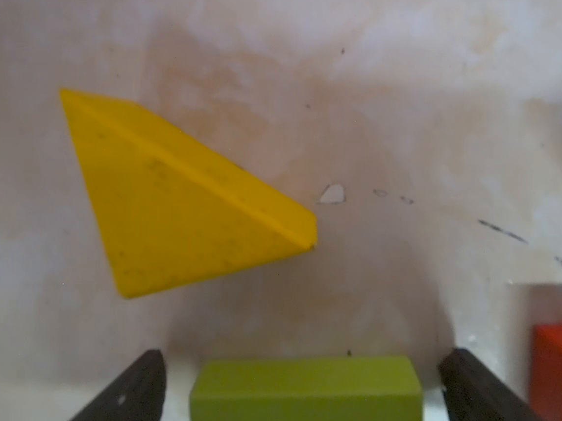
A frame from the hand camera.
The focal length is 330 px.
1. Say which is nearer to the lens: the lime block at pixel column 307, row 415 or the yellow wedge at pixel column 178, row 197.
the yellow wedge
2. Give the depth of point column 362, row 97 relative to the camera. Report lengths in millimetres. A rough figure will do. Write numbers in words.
eighty-five millimetres
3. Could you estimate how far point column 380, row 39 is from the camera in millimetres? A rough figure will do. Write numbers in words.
eighty-two millimetres
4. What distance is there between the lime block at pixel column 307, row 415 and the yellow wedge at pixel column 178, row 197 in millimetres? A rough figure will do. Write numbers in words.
sixty-two millimetres
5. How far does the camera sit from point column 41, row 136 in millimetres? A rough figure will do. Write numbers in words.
ninety-seven millimetres
